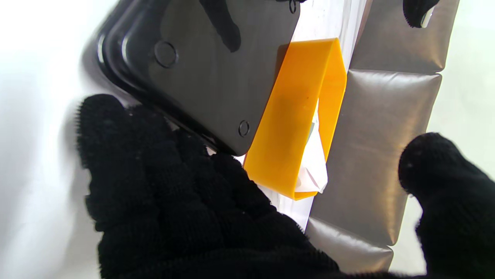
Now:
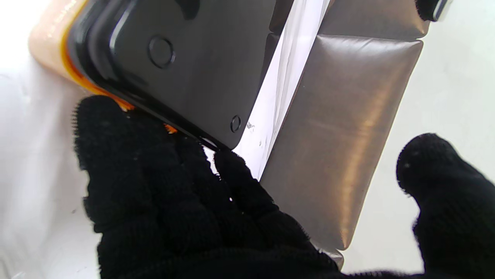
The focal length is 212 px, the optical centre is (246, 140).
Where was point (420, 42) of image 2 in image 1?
[439, 75]
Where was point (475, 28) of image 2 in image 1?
[484, 63]
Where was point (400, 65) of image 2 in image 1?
[424, 95]
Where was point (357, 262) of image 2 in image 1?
[404, 253]
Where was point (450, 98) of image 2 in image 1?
[468, 123]
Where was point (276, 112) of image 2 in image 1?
hidden
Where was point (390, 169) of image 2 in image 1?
hidden
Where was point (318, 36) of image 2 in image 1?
[349, 70]
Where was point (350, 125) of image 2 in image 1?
[387, 147]
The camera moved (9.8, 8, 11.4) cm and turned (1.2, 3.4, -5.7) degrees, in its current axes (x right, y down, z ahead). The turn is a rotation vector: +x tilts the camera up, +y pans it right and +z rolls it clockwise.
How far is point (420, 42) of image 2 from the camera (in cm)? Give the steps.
Same point in image 1: (439, 75)
Lens distortion: small
Corrected for the turn = (439, 75) rotated by (-1.2, -3.4, 5.7) degrees = (421, 101)
Disparity in y = 101 - 42 = 59 px
Pixels from centre = 101 - 140 = -39 px
Depth = (focal length × move down - pixels from centre × move ahead) / disparity = (212 × 8 - (-39) × 11.4) / 59 = (1696 - (-444.6)) / 59 = 2140.6 / 59 = 36.3 cm
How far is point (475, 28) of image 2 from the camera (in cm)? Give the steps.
Same point in image 1: (484, 63)
Lens distortion: too large to triangulate
Estimated depth ≈ 32.6 cm
